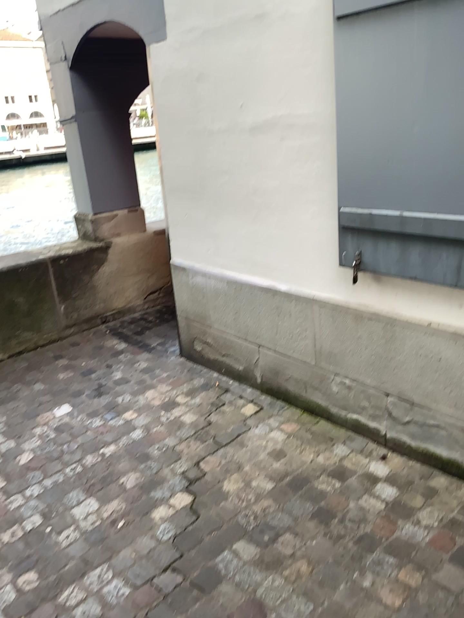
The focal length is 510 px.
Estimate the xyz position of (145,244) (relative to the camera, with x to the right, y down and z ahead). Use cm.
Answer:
(-75, -51, 448)

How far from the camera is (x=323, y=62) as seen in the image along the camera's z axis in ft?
6.97

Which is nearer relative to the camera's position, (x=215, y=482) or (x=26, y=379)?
(x=215, y=482)

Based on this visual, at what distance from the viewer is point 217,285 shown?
3098 millimetres

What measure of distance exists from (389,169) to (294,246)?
70cm

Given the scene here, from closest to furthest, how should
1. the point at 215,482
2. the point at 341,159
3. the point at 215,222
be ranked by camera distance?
the point at 341,159 < the point at 215,482 < the point at 215,222

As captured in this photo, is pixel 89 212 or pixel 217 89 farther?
pixel 89 212

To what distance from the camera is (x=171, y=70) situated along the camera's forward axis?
9.67 ft

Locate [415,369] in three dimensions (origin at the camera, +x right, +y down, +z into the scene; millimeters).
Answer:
(786, 286, 2184)

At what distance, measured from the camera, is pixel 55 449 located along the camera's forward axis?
106 inches

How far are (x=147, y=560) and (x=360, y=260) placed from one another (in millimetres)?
1469

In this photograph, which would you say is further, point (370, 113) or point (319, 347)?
point (319, 347)

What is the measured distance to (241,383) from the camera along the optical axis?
3150mm

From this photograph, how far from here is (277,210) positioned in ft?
8.48

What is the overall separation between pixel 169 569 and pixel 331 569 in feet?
1.90

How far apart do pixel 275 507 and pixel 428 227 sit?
126 centimetres

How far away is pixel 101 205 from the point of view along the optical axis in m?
4.29

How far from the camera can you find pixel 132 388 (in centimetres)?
324

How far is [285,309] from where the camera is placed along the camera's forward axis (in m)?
2.71

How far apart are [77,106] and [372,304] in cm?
290

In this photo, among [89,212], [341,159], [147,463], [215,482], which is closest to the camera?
[341,159]

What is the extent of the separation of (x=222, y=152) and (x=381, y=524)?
1.96m

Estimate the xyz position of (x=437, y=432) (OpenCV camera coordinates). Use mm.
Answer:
(879, 553, 2184)
